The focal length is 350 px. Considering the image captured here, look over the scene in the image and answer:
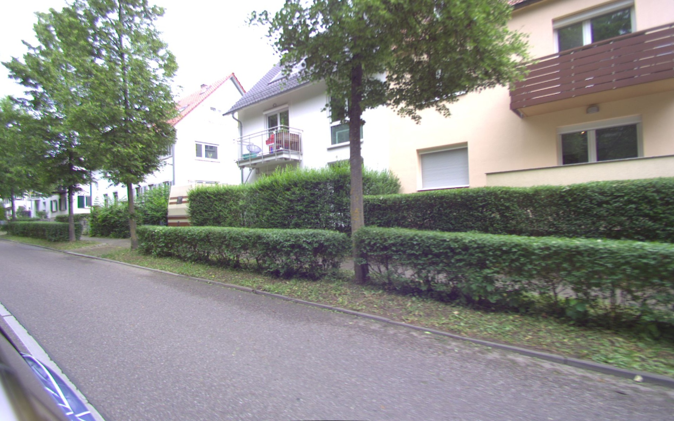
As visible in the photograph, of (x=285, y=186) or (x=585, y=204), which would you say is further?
(x=285, y=186)

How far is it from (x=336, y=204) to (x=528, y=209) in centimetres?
507

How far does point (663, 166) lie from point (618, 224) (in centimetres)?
161

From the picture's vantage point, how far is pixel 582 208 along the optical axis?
659 centimetres

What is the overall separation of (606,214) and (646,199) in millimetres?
592

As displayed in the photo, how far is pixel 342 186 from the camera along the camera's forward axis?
1053cm

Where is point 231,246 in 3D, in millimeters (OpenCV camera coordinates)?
(-2379, 858, 8273)

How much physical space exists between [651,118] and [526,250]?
7024 millimetres

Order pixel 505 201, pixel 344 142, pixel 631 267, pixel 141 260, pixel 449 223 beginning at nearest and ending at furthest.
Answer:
1. pixel 631 267
2. pixel 505 201
3. pixel 449 223
4. pixel 141 260
5. pixel 344 142

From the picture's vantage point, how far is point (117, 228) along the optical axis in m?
22.2

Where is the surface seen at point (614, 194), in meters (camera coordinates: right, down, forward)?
(5.08, -0.27, 6.28)

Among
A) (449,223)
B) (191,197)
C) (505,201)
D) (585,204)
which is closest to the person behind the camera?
(585,204)

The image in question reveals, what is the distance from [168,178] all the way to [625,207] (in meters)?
24.7

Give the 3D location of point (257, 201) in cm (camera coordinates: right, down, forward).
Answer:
(-273, -28, 1296)

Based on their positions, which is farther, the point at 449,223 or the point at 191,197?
the point at 191,197

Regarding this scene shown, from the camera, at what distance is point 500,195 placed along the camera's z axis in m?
7.63

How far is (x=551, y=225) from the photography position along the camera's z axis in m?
7.01

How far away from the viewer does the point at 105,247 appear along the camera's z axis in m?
16.5

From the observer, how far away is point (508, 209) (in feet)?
24.5

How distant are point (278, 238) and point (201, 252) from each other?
3.64 metres

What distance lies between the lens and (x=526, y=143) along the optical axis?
9892mm

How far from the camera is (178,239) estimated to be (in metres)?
9.81

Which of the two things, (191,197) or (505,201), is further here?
(191,197)
